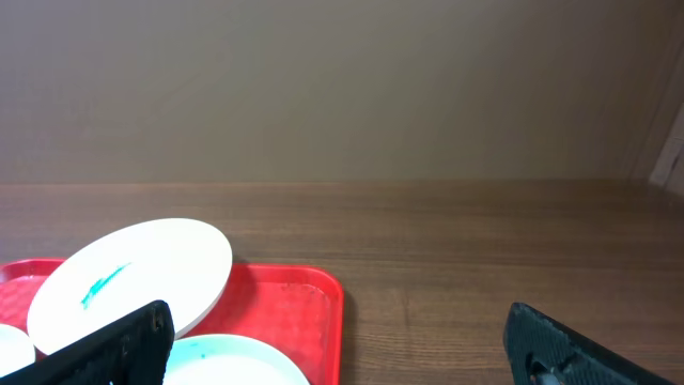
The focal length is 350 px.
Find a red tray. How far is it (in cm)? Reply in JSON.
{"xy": [279, 308], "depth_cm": 34.9}
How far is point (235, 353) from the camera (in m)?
0.286
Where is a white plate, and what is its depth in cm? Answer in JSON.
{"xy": [162, 260], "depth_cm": 39.8}
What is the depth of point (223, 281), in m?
0.331
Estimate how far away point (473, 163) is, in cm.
61.3
